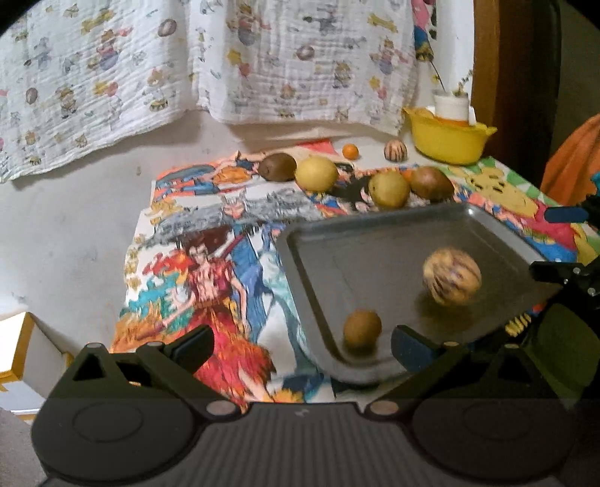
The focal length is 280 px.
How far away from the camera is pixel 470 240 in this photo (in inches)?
12.11

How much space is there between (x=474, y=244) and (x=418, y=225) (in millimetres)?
79

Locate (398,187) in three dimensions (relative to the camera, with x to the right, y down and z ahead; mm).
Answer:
(126, -95, 343)

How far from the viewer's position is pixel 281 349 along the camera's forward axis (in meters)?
0.21

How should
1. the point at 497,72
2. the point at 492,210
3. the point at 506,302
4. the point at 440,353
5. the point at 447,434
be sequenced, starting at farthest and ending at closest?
the point at 497,72, the point at 492,210, the point at 506,302, the point at 440,353, the point at 447,434

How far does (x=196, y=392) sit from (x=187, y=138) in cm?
53.5

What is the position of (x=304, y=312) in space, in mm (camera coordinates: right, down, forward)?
(1, 42, 214)

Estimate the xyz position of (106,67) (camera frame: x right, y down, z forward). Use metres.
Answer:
(-0.358, -0.351, 0.316)

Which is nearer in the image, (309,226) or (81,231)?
(309,226)

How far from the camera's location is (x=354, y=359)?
195mm

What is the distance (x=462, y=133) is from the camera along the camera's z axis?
1.477 feet

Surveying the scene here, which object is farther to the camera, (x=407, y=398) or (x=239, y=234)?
(x=239, y=234)

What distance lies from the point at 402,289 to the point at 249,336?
14.6cm

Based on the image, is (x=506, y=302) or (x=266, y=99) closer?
(x=506, y=302)

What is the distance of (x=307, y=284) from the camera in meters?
0.26

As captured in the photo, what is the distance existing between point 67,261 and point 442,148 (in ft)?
3.00

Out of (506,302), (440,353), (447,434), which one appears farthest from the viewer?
(506,302)

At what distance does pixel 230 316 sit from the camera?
0.23 meters

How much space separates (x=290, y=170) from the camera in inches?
17.16

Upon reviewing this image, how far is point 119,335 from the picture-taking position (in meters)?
0.20

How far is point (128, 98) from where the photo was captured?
36.8 centimetres

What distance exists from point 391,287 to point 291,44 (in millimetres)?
471

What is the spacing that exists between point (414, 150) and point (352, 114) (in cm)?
18.9
